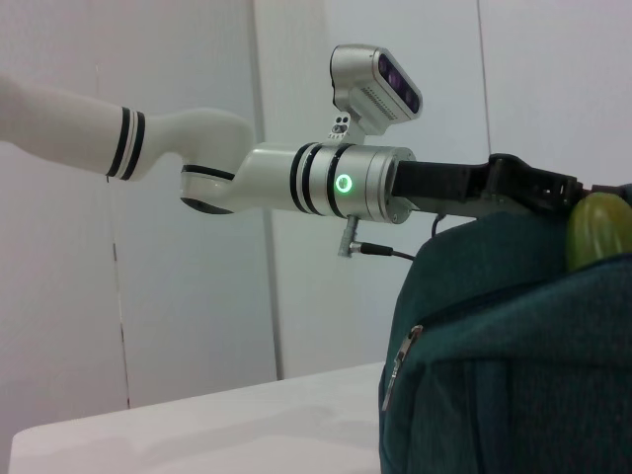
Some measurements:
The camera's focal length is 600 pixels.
Taking the spot at column 276, row 441 as the reference, the spot at column 146, row 313 is farther away by seventy-nine centimetres.
The photo places the spot at column 533, row 79 at a depth of sixty-nine centimetres.
The estimated depth of the spot at column 145, row 95 from the camera is one hundred thirty-three centimetres.
Comparing the spot at column 205, row 331 with the spot at column 53, row 106, the object at greater depth is the spot at column 205, row 331.
The spot at column 408, row 174 is at a depth of forty-one centimetres.
The distance from the spot at column 53, row 106 to the spot at column 408, row 174 is twenty-five centimetres.
